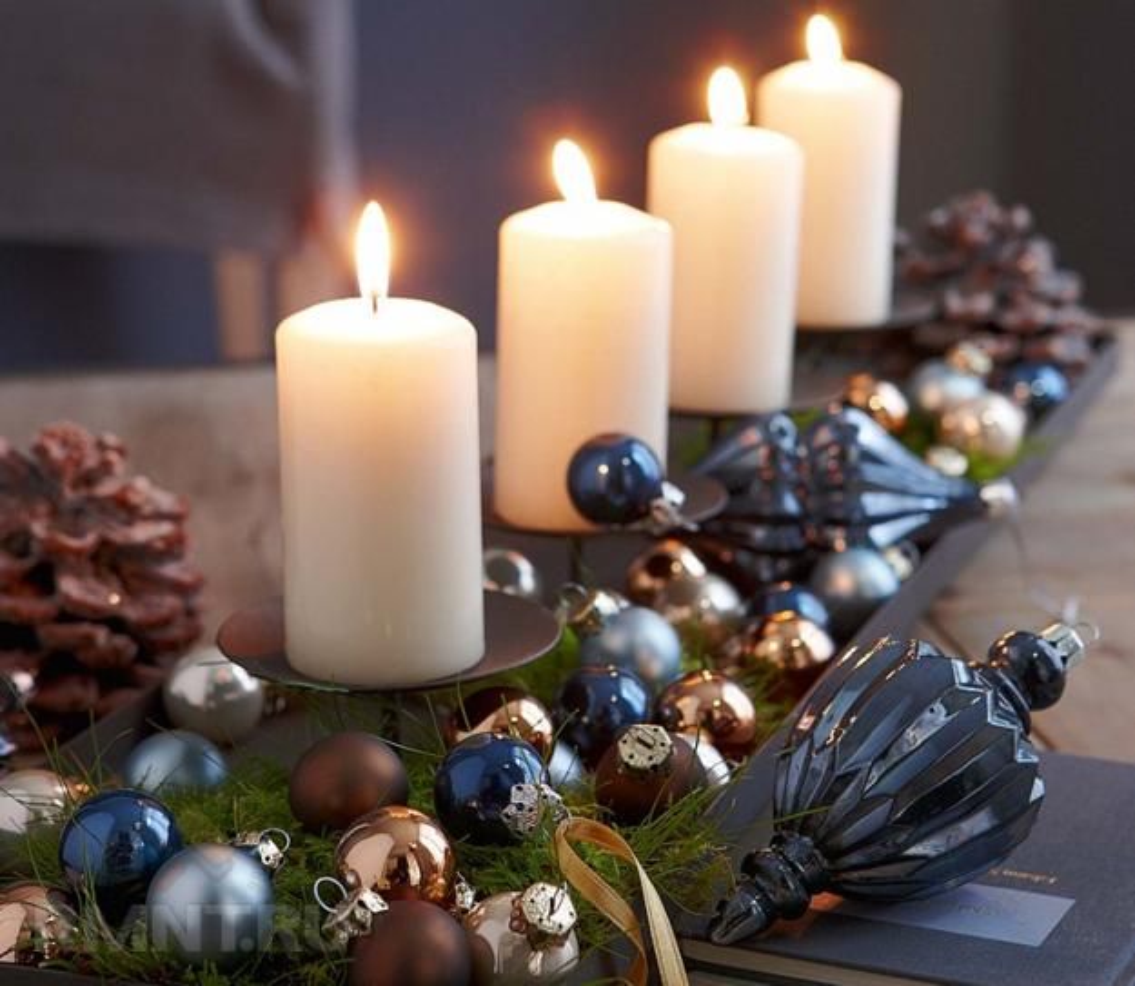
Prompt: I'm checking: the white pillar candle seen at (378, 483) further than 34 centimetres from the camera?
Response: yes

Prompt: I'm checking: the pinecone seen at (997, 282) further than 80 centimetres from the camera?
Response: yes

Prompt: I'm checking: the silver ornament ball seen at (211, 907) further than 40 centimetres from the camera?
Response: yes

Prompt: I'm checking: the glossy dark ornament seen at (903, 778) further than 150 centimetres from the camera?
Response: no

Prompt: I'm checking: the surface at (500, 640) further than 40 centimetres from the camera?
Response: yes

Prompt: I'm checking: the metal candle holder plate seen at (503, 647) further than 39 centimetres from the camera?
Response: yes

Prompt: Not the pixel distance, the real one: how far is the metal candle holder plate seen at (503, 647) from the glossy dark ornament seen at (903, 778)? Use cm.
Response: 13.5

